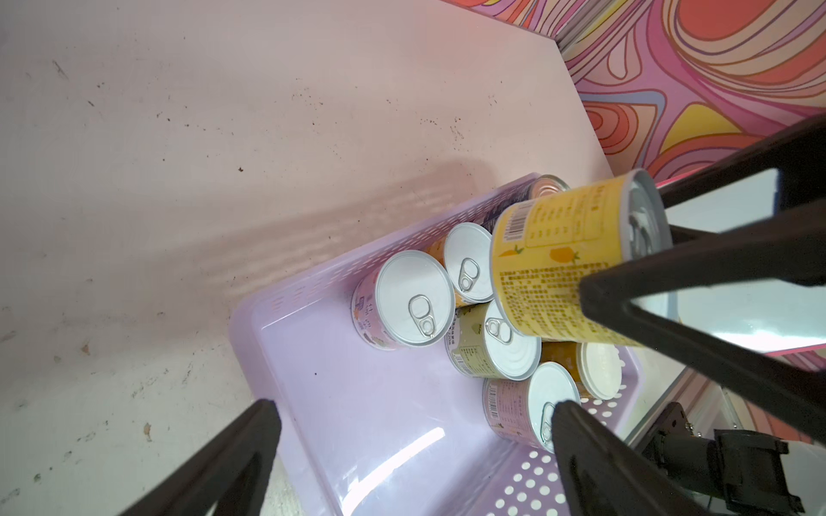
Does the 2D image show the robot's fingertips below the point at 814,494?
No.
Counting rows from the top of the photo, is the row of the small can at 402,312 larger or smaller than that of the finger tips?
The row number is smaller for the small can at 402,312.
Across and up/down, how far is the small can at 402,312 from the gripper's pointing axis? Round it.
It's 1 centimeter left and 5 centimeters down.
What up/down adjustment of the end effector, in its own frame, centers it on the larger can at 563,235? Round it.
You'd move 3 centimeters up.
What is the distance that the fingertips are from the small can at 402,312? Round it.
Around 13 centimeters, I'd say.
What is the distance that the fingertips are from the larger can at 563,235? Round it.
Around 10 centimeters, I'd say.
